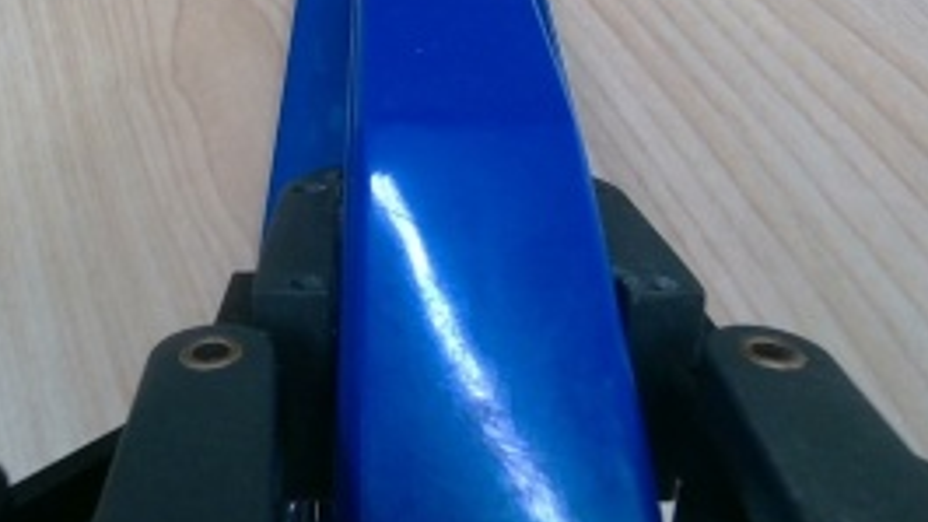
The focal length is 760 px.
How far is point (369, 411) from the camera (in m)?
0.067
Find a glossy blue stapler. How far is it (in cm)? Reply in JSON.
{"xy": [439, 40], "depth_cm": 9.9}
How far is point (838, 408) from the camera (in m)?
0.062
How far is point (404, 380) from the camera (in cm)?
6.9
